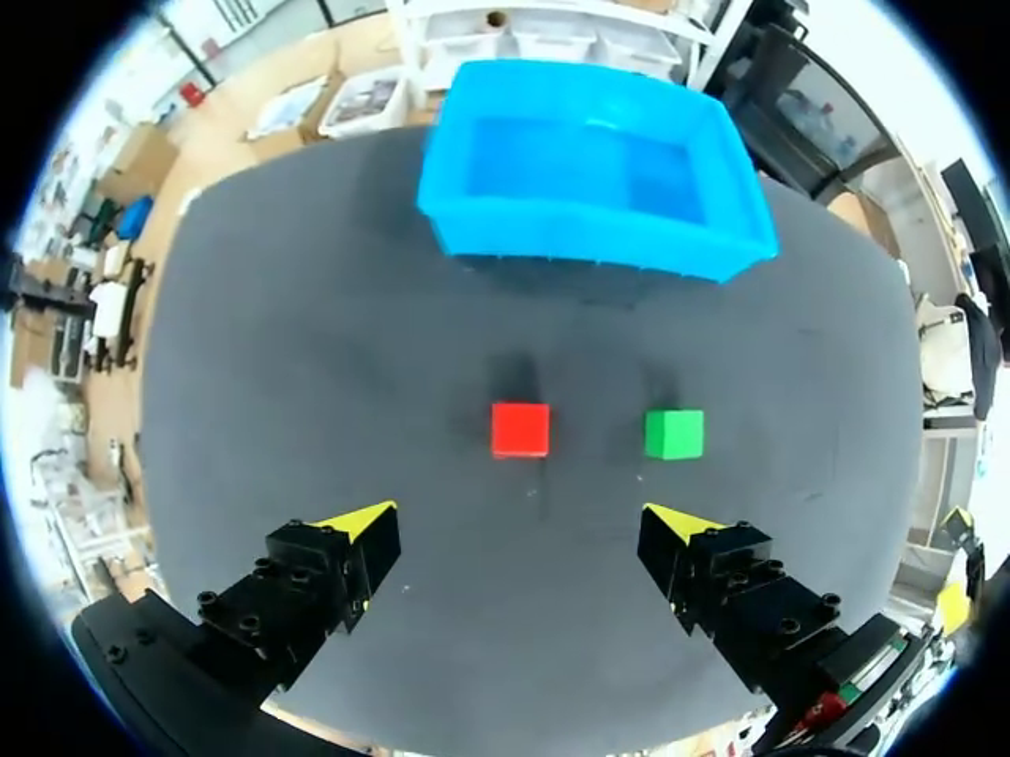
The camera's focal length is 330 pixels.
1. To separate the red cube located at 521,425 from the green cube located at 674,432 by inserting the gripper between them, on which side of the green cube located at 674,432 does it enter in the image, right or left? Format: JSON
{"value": "left"}
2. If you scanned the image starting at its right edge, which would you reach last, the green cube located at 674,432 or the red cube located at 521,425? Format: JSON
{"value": "the red cube"}
